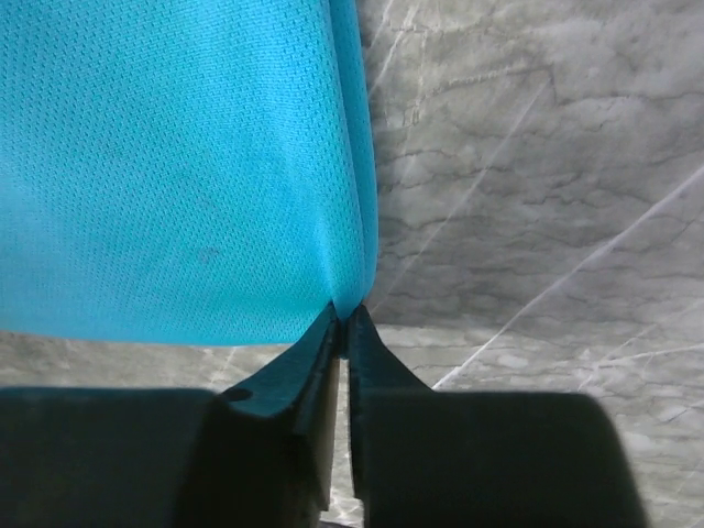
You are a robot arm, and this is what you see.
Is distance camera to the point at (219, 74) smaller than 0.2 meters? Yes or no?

Yes.

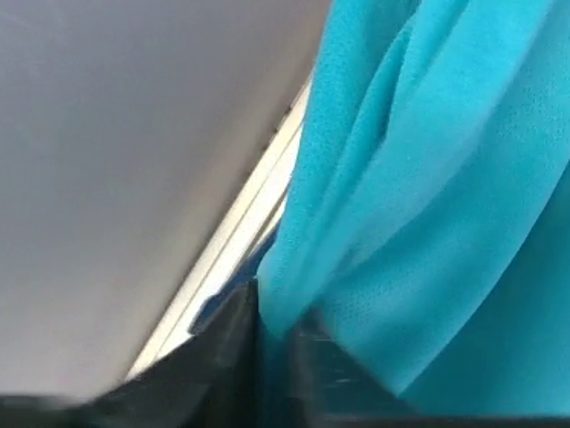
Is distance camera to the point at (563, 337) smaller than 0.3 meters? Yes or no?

Yes.

